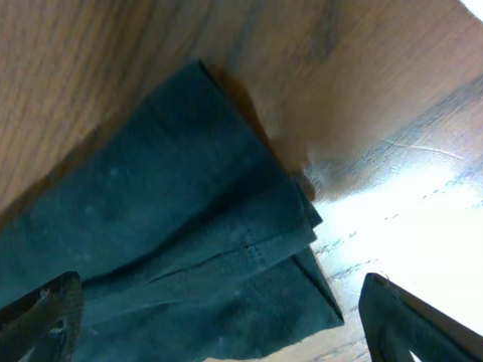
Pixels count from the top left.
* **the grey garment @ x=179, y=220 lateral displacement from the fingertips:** Left by 1.7 cm.
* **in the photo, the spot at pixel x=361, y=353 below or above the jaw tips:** Below.
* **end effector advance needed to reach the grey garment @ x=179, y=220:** 4.3 cm.
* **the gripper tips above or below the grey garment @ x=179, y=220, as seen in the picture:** Below.
